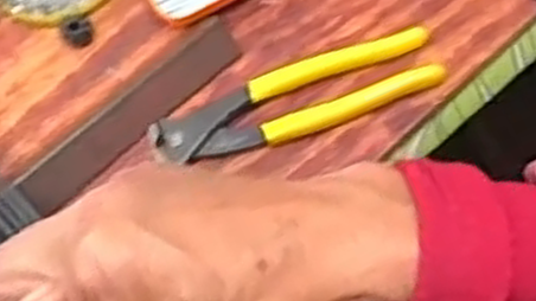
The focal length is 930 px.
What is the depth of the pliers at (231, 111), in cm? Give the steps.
Opposite edges: (160, 158), (439, 65)
True size across the view: about 16.5 cm
Apparent size = sqrt((439 - 160)^2 + (158 - 65)^2) = 294 px
Depth = focal length * true size / apparent size = 930 * 16.5 / 294 = 52.2 cm
